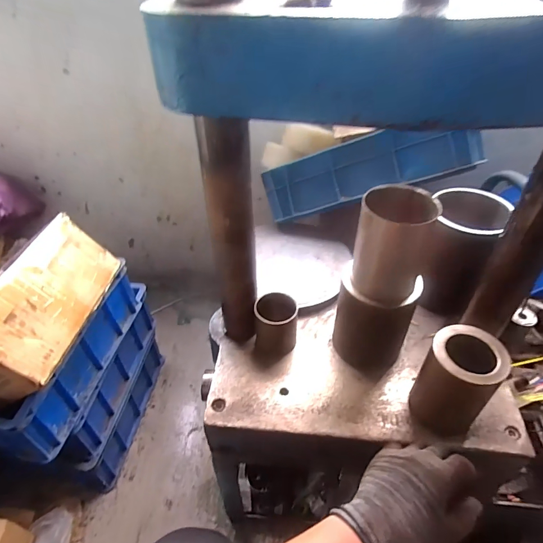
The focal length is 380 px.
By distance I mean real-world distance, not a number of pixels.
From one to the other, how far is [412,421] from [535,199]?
33.6 centimetres

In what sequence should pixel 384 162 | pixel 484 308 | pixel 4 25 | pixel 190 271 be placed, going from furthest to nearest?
pixel 190 271 > pixel 4 25 > pixel 384 162 > pixel 484 308

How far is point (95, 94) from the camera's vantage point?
1.000 metres

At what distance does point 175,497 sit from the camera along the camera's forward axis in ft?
2.845

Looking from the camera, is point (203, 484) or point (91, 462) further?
point (203, 484)

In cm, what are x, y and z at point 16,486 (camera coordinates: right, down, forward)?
(-57.4, 48.4, 83.4)

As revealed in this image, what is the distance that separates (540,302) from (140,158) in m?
1.069

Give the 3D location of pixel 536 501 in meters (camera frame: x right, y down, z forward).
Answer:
(0.431, 0.375, 0.623)

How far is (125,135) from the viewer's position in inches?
42.32

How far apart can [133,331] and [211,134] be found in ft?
2.148

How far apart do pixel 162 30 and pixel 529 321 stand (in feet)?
2.047

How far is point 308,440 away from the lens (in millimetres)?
793

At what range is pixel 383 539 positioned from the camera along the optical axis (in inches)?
14.04

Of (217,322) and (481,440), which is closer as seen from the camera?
(481,440)

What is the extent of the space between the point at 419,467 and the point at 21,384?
0.547 m

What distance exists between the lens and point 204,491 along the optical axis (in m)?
0.883

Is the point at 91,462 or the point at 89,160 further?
the point at 89,160

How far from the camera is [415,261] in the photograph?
0.507 metres

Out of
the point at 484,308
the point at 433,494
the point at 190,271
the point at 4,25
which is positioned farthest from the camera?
the point at 190,271

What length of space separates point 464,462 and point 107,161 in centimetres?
113.4

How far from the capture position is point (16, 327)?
557 millimetres

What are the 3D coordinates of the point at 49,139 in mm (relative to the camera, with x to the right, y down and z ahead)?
(-629, -373, 1060)

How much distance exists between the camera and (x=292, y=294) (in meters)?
0.731
